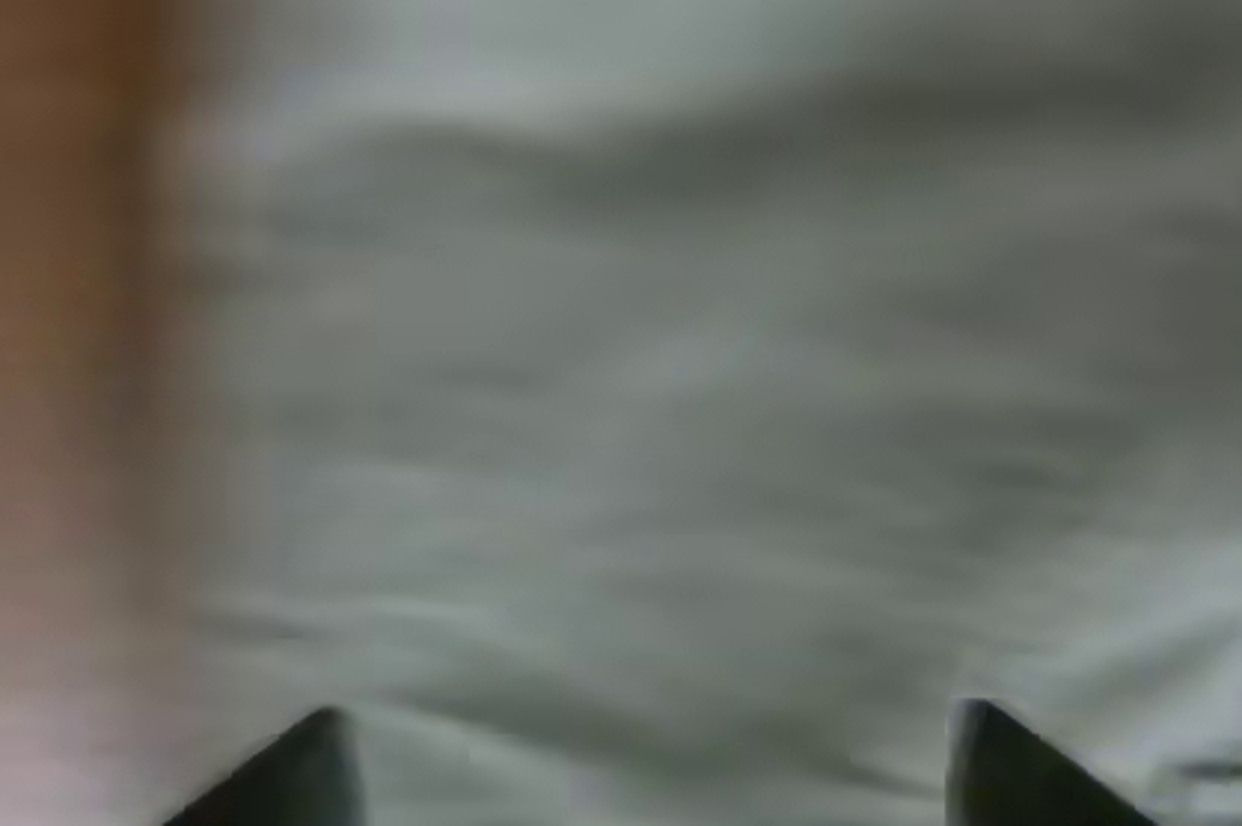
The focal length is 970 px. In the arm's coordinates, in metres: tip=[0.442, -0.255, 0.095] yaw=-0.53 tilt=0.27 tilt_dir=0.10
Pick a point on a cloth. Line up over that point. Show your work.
Cloth: at (839, 325)
Going straight down, the gripper lands at: (545, 431)
Error right in the picture ≈ 0.061 m
Error up in the picture ≈ 0.020 m
Picture right, in the arm's axes = (cos(yaw), sin(yaw)) = (cos(-0.53), sin(-0.53)) = (0.863, -0.506)
Picture up, in the arm's axes = (-sin(yaw), cos(yaw)) = (0.506, 0.863)
Move = error right · picture right + error up · picture up = 0.061 · (0.863, -0.506) + 0.020 · (0.506, 0.863) = (0.063, -0.014) m
Target = tip + move = (0.442, -0.255) + (0.063, -0.014) = (0.505, -0.269) m
Length of the move = √(0.063² + (-0.014)²) = 0.065 m
Already lined up (within 0.02 m)? 0.065 ≥ 0.02, so no
